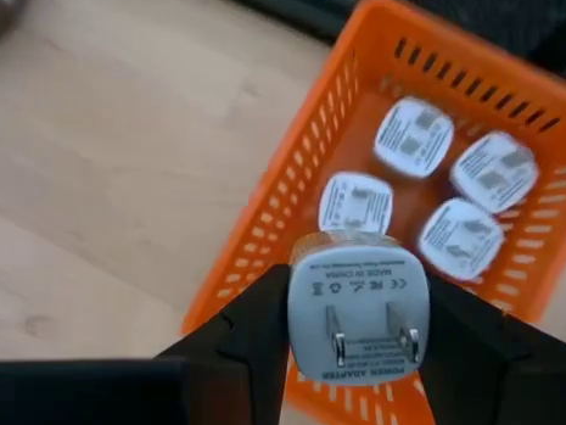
Query: Find the distance between the white plug adapter at 358,284 and the orange basket at 297,174.
(1) 94 mm
(2) 52 mm
Result: (1) 94 mm
Query: From the camera, how far is the orange basket at 297,174?
(1) 342 mm
(2) 241 mm
(3) 119 mm
(4) 169 mm
Result: (4) 169 mm
Query: distance the point at 168,124 and the point at 133,9
(1) 32 mm
(2) 337 mm
(3) 154 mm
(4) 70 mm
Result: (4) 70 mm
Query: Can you tell how far the point at 386,110 is from the camera?
(1) 101 mm
(2) 52 mm
(3) 392 mm
(4) 200 mm
Result: (4) 200 mm
Query: what depth is the white plug adapter at 358,284 at
(1) 307 mm
(2) 81 mm
(3) 158 mm
(4) 596 mm
Result: (2) 81 mm
Query: If I drew a straight line from the point at 289,199 to the point at 413,230, how long would it be?
(1) 65 mm
(2) 18 mm
(3) 9 mm
(4) 34 mm
Result: (1) 65 mm
Query: Is it the case that the point at 253,363 lies farther from the camera than the point at 168,124?
(1) Yes
(2) No
Result: (2) No
